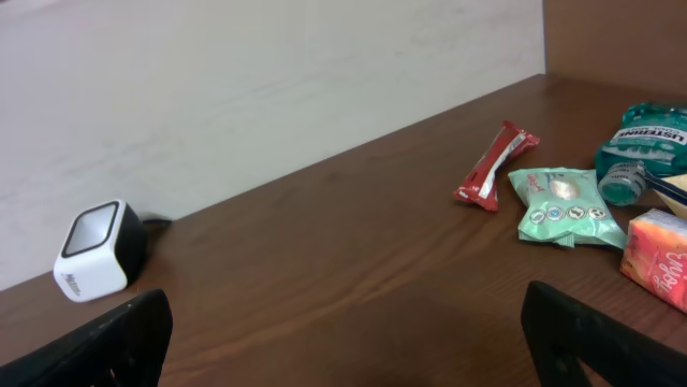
depth to the green packet @ (564, 206) = 30.0 centimeters
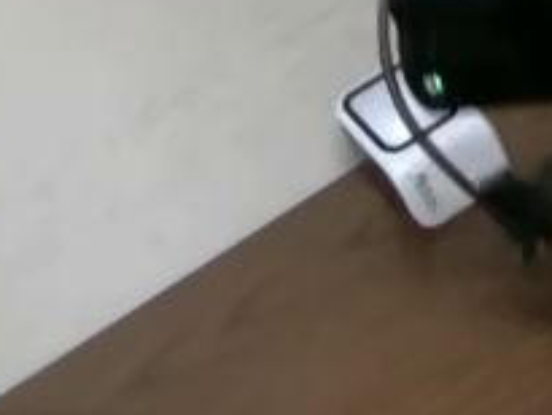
depth to the plain white board @ (84, 133) = 70.3 centimeters
